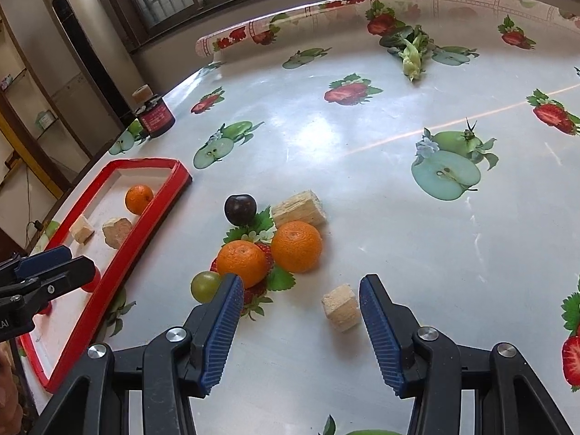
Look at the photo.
[request] If this image were rotated 180 degrees, on which side of the dark fruit seen at (240,207) would the small orange seen at (140,195) be, left or right?
[A] left
[B] right
[reply] [B]
[request] Splitting the image down the middle and listing items per half, on which half's list, left or right, does the tray seen at (99,199) appear?
[A] right
[B] left
[reply] [B]
[request] To push the small orange seen at (140,195) out of the shot without it ever being centred, should the camera turn right or left?
[A] right
[B] left
[reply] [A]
